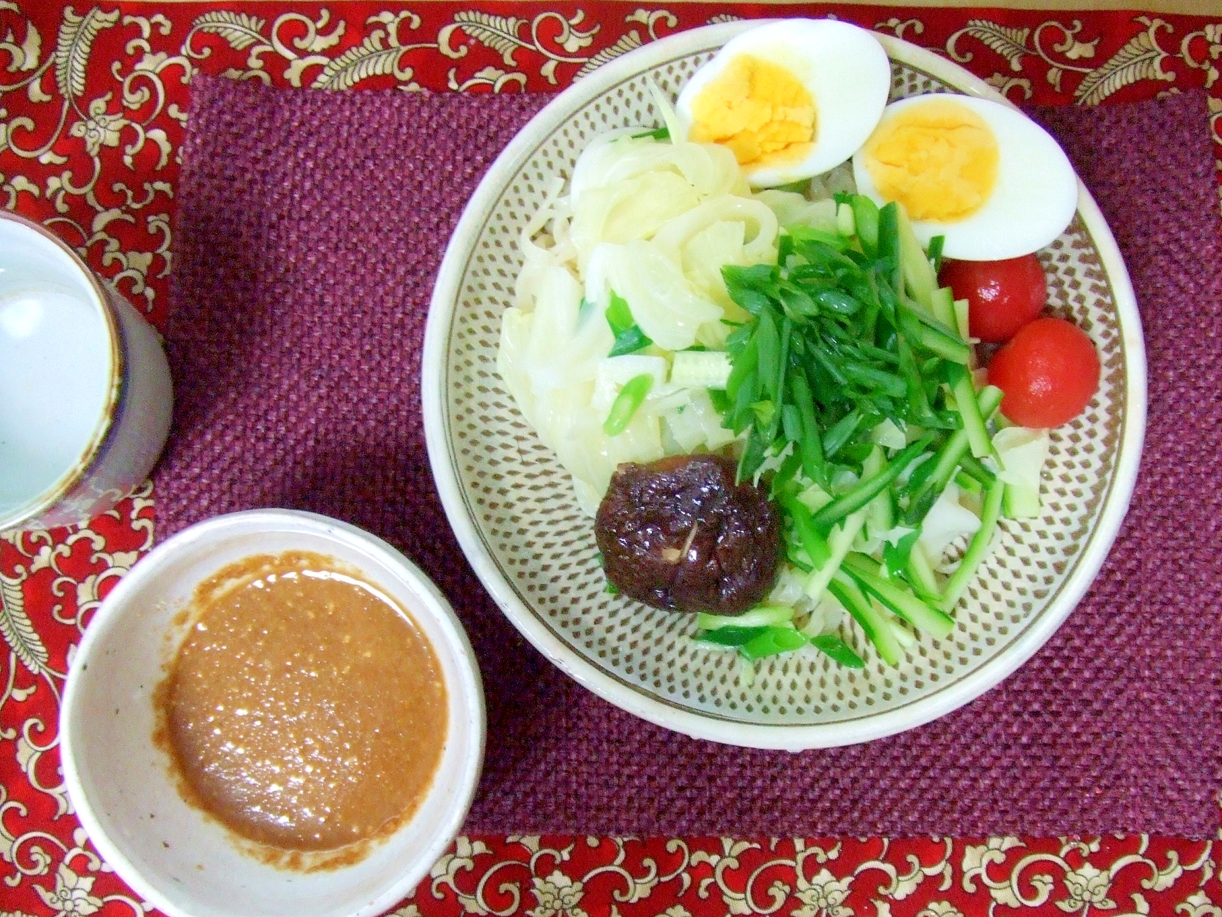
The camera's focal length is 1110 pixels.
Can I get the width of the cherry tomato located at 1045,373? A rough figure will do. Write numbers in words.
Three centimetres
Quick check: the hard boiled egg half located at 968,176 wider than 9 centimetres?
No
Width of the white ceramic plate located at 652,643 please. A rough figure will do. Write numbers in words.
Twenty centimetres
